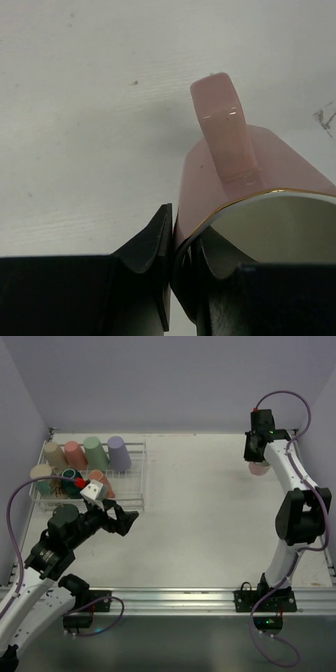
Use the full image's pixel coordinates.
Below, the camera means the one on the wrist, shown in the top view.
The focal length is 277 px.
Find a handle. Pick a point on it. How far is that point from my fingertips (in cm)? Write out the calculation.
Where the fingertips would meet: at (180, 205), depth ≈ 14.9 cm
Handle: at (223, 134), depth ≈ 10.5 cm
Ahead = object depth - fingertip depth = 10.5 - 14.9 = -4.4 cm
Right of the fingertips ≈ 1.7 cm
Down from the fingertips ≈ -3.2 cm
Straight-line distance = sqrt(ahead^2 + right^2 + down^2) = sqrt((-4.4)^2 + 1.7^2 + (-3.2)^2) = 5.7 cm
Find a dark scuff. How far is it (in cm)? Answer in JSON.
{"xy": [328, 115], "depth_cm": 29.3}
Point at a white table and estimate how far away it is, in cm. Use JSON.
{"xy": [60, 105], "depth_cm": 27.0}
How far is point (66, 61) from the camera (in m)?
0.262
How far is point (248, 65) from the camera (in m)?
0.275
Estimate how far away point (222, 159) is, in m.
0.112
